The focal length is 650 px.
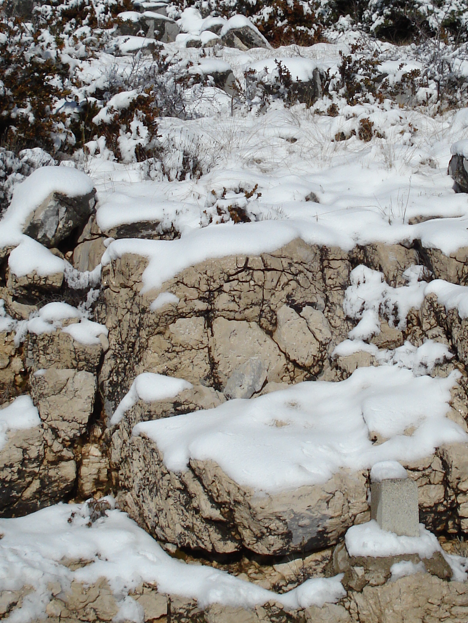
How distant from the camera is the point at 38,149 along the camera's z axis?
21.6ft

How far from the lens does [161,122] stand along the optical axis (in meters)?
7.76

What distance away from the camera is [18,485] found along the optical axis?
4899 mm

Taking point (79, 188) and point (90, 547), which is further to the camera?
point (79, 188)

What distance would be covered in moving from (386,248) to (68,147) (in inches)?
146

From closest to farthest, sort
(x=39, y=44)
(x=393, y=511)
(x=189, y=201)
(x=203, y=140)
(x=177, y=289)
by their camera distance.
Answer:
1. (x=393, y=511)
2. (x=177, y=289)
3. (x=189, y=201)
4. (x=203, y=140)
5. (x=39, y=44)

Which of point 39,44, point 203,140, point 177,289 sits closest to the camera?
point 177,289

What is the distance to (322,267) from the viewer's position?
5.36 metres

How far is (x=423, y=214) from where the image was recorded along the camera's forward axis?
5.75 metres

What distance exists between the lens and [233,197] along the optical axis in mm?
5976

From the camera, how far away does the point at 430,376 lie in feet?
15.9

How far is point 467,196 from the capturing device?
5963mm

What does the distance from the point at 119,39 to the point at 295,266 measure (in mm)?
7008

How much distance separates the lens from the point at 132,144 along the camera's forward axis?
6960 millimetres

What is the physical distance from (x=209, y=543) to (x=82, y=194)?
306 cm

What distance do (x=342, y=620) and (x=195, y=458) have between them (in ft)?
4.34

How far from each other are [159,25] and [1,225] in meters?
6.95

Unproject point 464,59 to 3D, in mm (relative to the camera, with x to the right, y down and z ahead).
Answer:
(3494, -3833, 9159)

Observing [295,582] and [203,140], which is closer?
[295,582]

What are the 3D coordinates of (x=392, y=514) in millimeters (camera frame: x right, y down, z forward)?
(1015, 1268, 4256)

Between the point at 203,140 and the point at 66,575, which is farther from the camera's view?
the point at 203,140

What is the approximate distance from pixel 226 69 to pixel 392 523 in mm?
6791

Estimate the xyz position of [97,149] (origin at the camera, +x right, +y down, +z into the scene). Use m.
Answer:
(-1.51, -1.81, 7.10)
